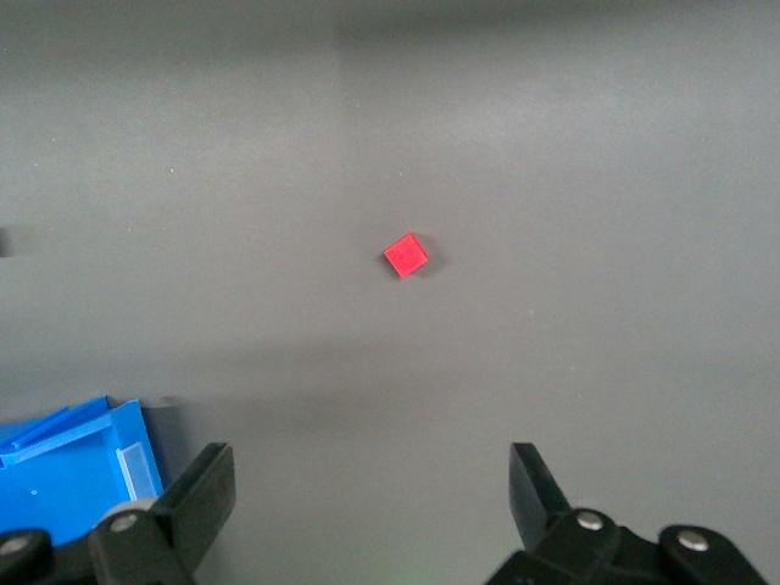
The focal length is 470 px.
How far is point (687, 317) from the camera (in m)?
0.552
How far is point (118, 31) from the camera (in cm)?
53.2
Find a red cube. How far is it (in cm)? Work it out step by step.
Pixel: (407, 255)
Endpoints: (396, 241), (416, 269)
Apparent size = √((416 - 396)² + (269 - 241)²) = 34 px
Real size ≈ 4.0 cm
Depth = focal length · real size / apparent size = 470 · 4.0 / 34 = 55.3 cm
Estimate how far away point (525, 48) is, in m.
0.508
